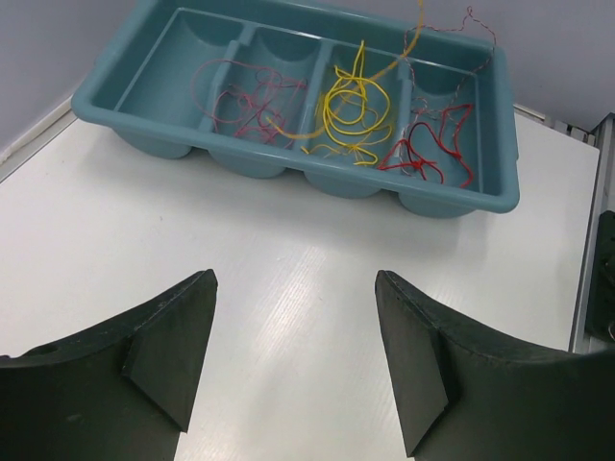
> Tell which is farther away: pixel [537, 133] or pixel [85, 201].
pixel [537, 133]
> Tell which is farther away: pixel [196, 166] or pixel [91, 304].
pixel [196, 166]
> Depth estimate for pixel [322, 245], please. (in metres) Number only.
0.465
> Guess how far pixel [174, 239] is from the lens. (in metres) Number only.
0.447
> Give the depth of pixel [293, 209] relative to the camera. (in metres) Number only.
0.485
